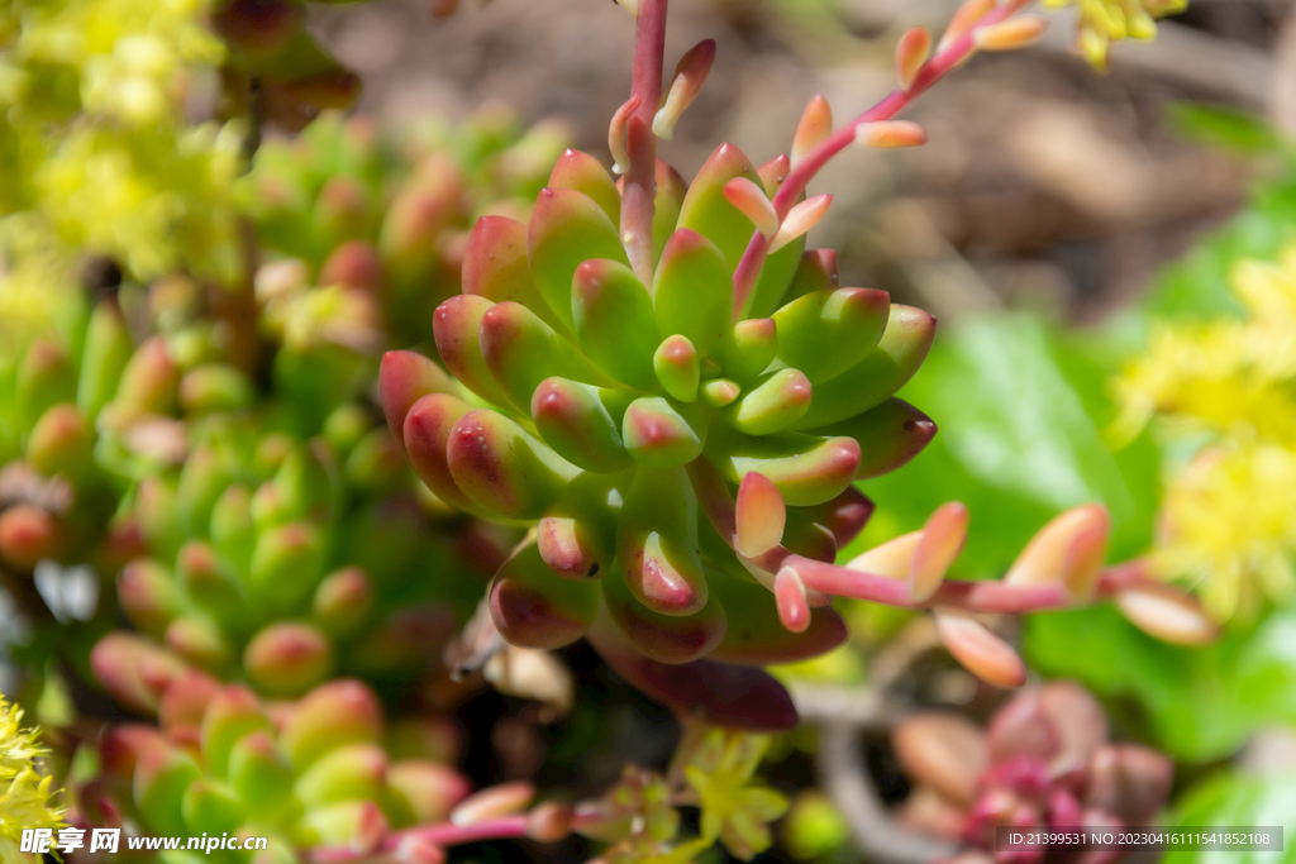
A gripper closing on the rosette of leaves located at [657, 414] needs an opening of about 57 mm.
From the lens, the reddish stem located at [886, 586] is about 138 mm away.
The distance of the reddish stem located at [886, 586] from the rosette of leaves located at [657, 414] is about 29 mm.
